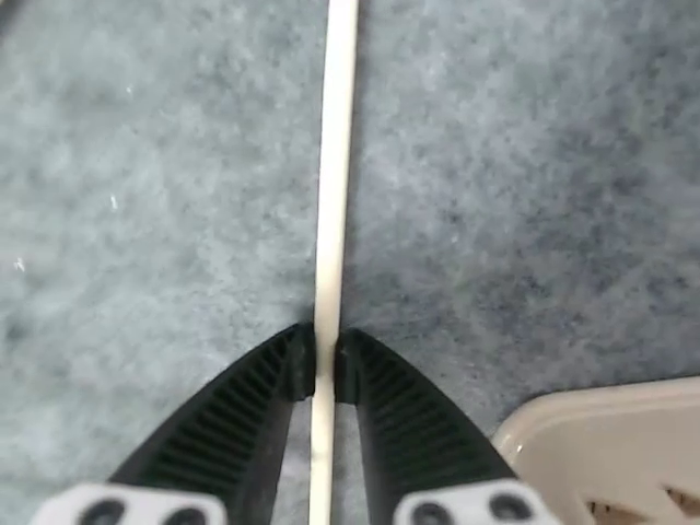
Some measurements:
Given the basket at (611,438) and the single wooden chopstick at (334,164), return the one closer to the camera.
The single wooden chopstick

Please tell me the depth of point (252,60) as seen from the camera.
Around 9.9 cm

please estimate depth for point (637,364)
Around 12.5 cm

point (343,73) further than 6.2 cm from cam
Yes

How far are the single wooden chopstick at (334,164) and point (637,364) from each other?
Around 9.1 cm

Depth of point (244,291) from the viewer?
Around 11.5 cm

